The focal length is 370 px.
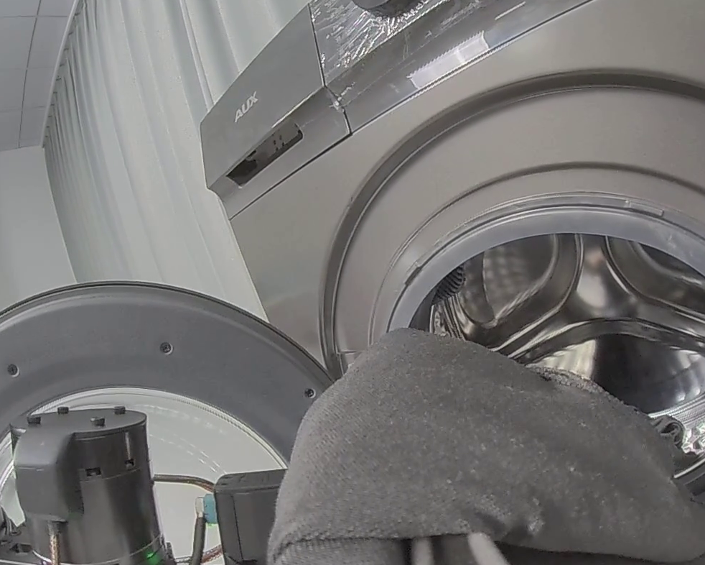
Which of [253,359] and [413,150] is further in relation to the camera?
[253,359]

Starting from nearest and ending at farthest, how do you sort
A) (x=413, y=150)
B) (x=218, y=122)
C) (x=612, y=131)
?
1. (x=612, y=131)
2. (x=413, y=150)
3. (x=218, y=122)

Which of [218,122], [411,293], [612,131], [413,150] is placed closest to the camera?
[612,131]

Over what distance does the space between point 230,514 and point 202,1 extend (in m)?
1.482

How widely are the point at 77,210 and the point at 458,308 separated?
11.350 ft

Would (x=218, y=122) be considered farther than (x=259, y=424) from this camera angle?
Yes

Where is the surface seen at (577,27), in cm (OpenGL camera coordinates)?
(11.4, 13.1, -14.6)

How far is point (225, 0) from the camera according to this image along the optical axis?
987 millimetres

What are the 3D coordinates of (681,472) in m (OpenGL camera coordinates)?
(0.294, -0.181, -0.242)

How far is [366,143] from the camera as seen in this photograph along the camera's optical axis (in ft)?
0.839

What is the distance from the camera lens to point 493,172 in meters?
0.216

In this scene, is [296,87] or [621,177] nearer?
[621,177]

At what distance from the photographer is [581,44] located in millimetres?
149

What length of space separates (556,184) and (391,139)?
0.367 feet

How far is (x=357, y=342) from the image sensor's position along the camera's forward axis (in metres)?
0.352

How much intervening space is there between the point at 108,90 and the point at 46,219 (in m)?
2.360

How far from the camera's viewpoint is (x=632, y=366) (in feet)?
1.486

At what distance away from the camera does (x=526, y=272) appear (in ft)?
1.640

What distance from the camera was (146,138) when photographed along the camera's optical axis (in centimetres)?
153.9

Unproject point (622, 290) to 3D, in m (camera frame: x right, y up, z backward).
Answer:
(0.351, -0.014, -0.415)

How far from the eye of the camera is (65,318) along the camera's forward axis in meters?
0.255

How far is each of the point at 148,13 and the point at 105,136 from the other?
0.923 metres

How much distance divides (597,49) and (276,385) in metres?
0.328
